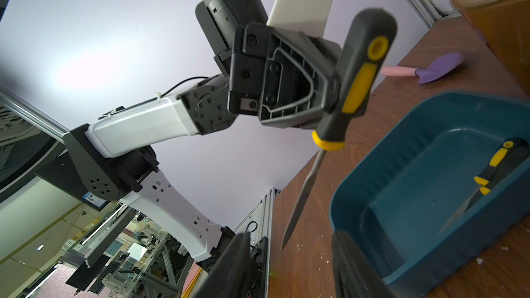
(1) What movement along the gripper's own three axes takes its tips to the file at x=357, y=79? Report lengths in centimetres.
Solution: right 3.4 cm, up 6.6 cm, forward 2.8 cm
